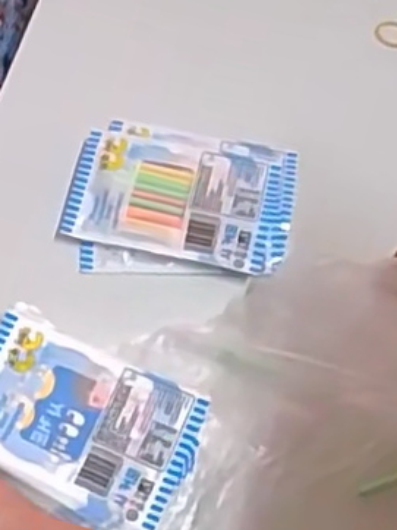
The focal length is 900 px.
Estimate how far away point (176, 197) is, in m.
0.466
